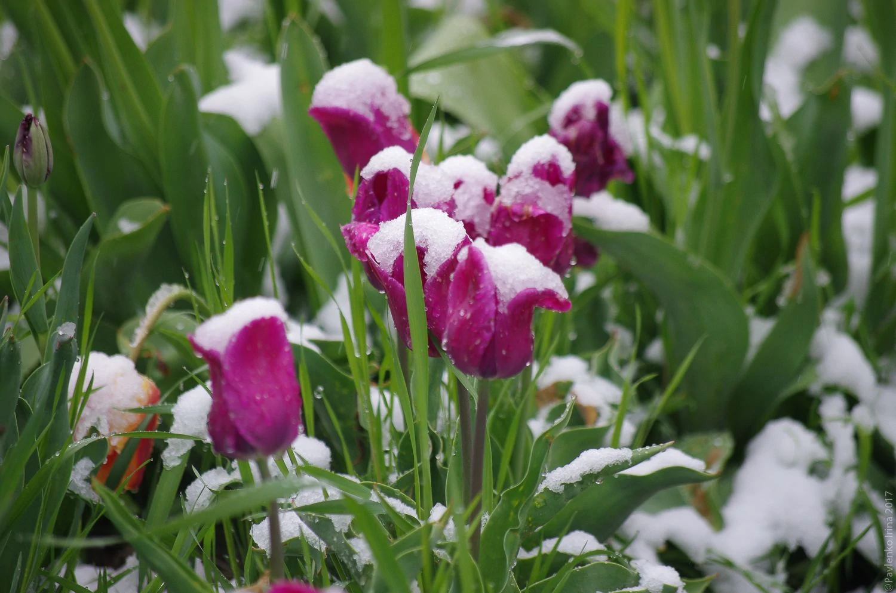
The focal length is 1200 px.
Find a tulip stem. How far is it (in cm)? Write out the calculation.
Position in the image: (479, 462)
Endpoints: (474, 556), (483, 379)
Apparent span = sqrt((483 - 474)^2 + (556 - 379)^2) = 177 px
True span ≈ 6.6 cm
Depth = focal length * true span / apparent span = 1200 * 6.6 / 177 = 44.7 cm
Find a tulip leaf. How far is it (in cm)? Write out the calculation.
Position in the image: (309, 154)
Endpoints: (293, 17), (325, 301)
Apparent span = sqrt((325 - 293)^2 + (301 - 17)^2) = 286 px
True span ≈ 14.8 cm
Depth = focal length * true span / apparent span = 1200 * 14.8 / 286 = 62.1 cm
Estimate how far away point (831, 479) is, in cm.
60.7
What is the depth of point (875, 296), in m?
0.702
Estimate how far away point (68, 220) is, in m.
0.676
